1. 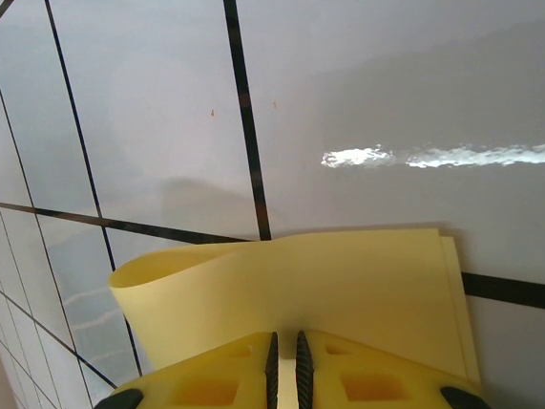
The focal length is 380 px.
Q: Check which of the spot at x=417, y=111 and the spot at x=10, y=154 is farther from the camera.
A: the spot at x=10, y=154
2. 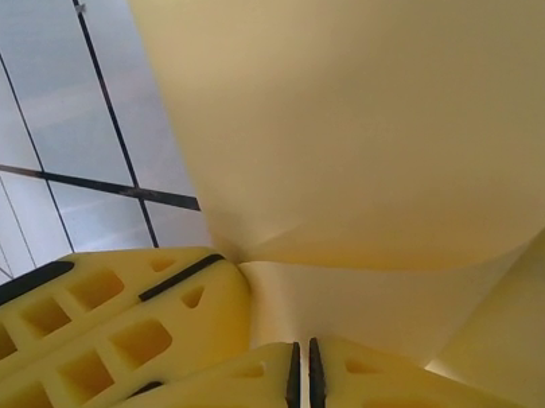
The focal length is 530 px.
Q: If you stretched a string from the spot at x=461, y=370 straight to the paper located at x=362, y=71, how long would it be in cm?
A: Around 5.3 centimeters.
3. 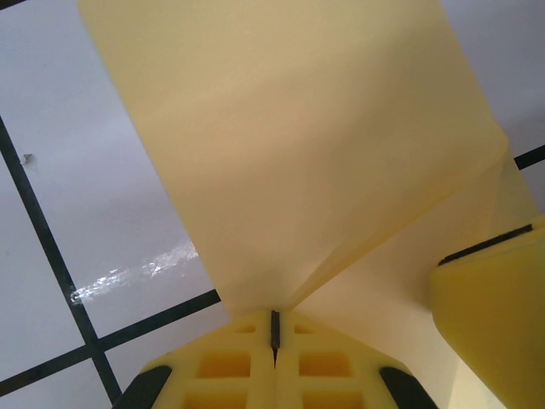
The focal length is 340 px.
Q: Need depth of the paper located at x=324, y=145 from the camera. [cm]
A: Estimated at 9.8 centimeters.
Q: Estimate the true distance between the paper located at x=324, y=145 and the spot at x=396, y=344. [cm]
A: It's about 6.2 centimeters.
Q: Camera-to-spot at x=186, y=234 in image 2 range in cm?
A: Roughly 15.4 centimeters from the viewpoint.
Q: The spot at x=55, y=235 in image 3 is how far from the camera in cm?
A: Close to 9.5 centimeters.
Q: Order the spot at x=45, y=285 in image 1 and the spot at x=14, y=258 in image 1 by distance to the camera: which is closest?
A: The spot at x=45, y=285 in image 1.
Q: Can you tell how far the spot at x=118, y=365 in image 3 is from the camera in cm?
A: Estimated at 9.5 centimeters.
